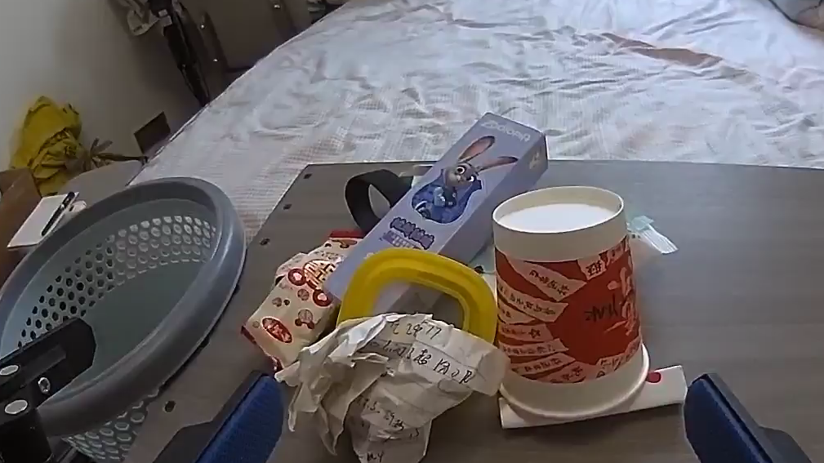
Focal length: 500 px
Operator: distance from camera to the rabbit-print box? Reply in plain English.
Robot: Its depth is about 28.6 centimeters.
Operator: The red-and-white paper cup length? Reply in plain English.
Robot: around 9.8 centimeters
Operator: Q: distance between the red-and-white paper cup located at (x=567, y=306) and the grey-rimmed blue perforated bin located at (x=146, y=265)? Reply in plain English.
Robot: That's roughly 44.9 centimeters.
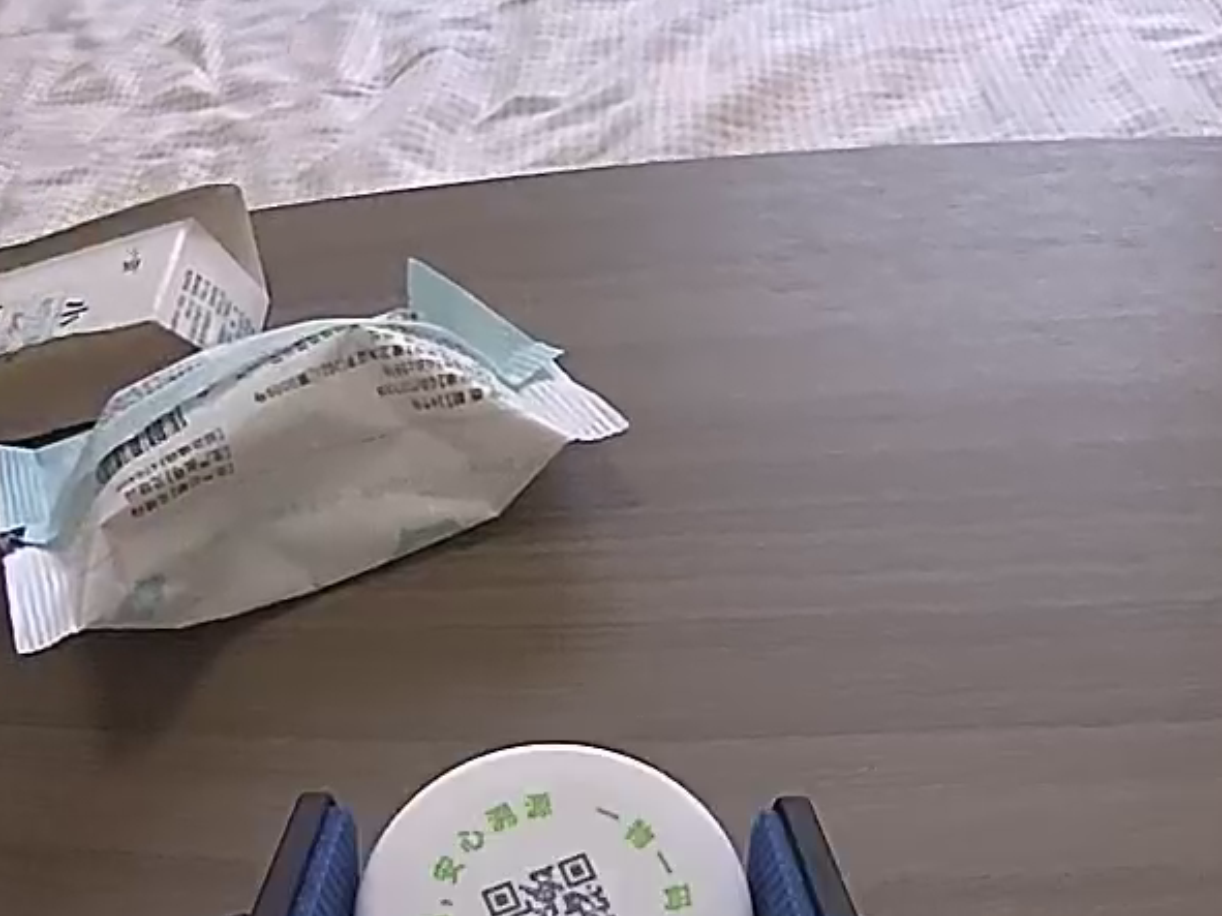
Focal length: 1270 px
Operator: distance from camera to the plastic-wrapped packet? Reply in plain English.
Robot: Its depth is about 21.0 centimeters.
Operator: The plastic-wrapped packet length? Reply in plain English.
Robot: around 10.6 centimeters
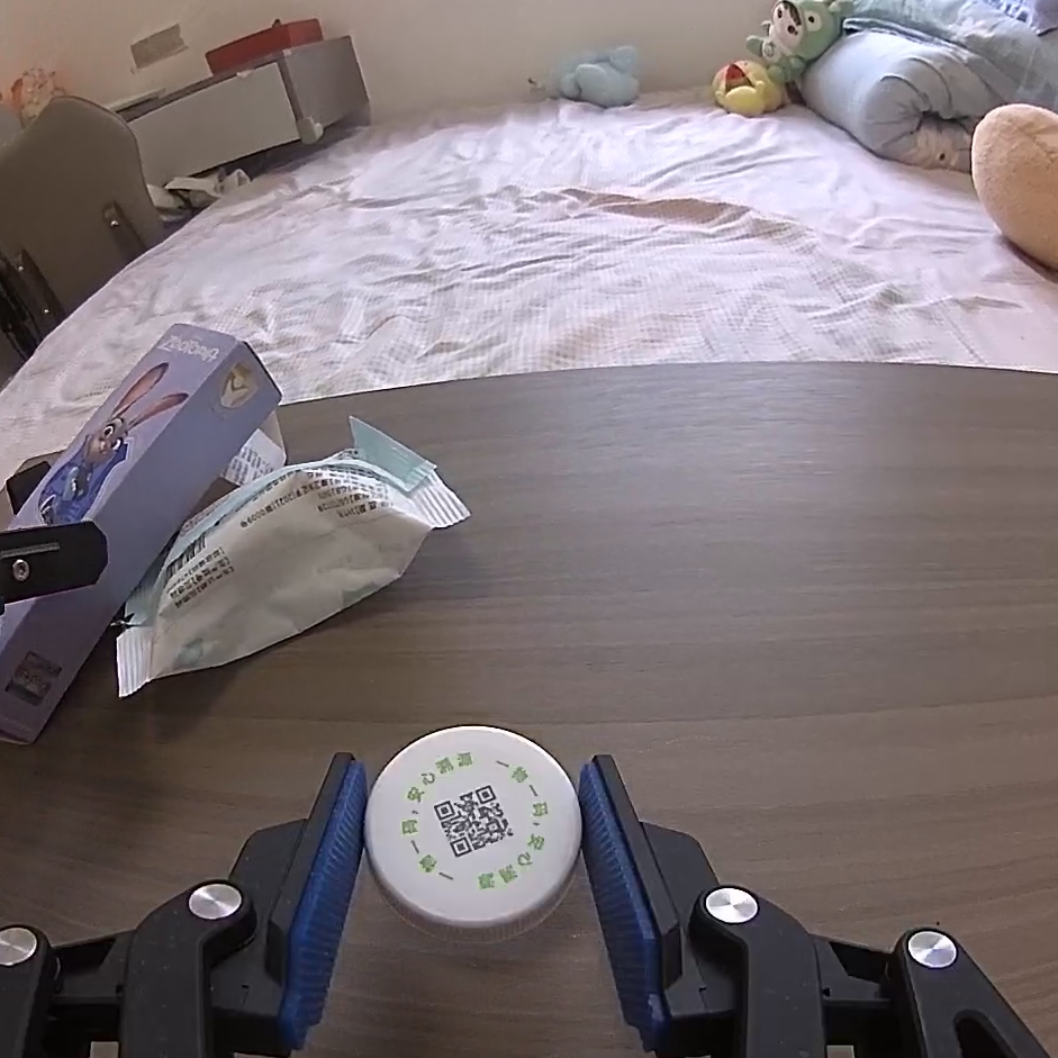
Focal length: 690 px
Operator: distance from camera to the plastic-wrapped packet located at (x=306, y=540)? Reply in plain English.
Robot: Its depth is about 18.8 centimeters.
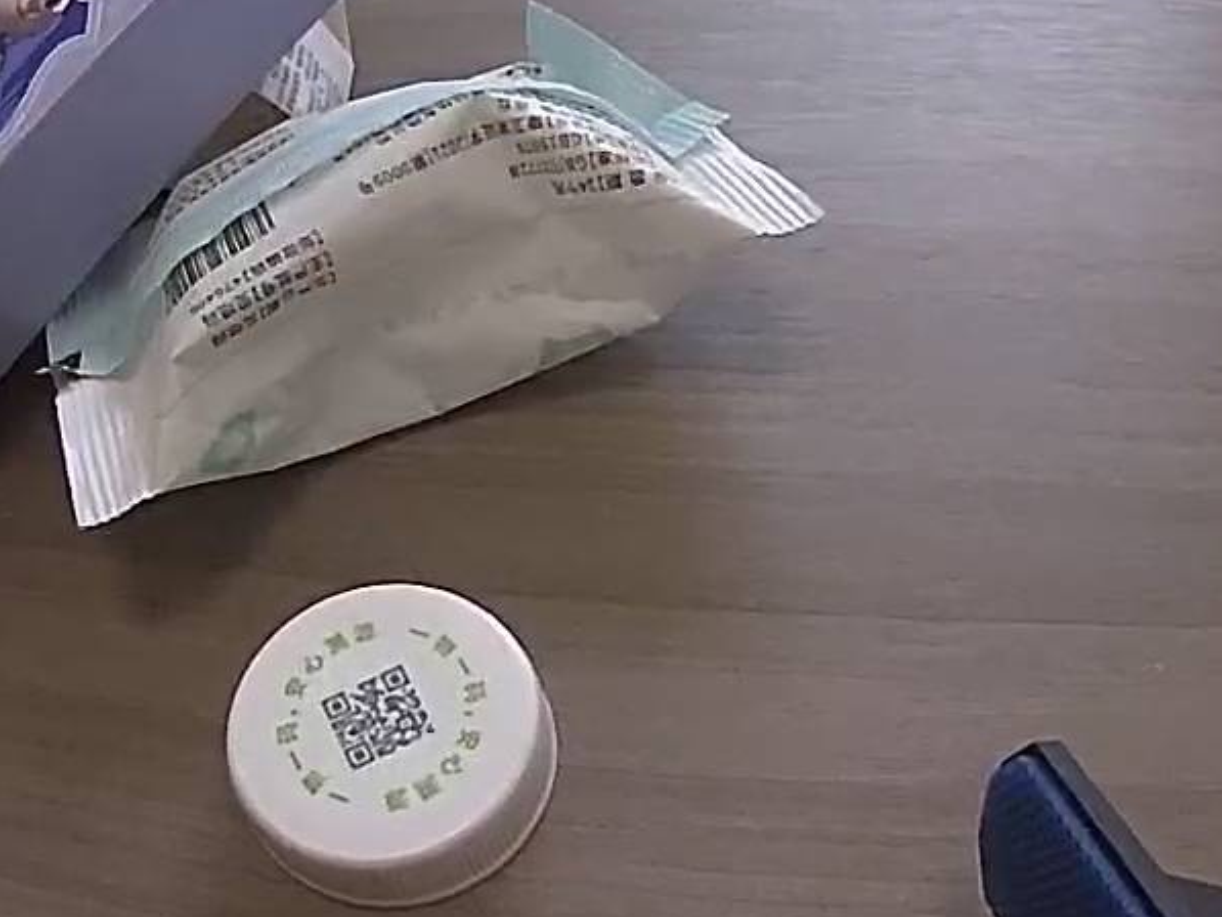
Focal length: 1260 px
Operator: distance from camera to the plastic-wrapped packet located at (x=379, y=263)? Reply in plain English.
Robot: Its depth is about 16.9 centimeters.
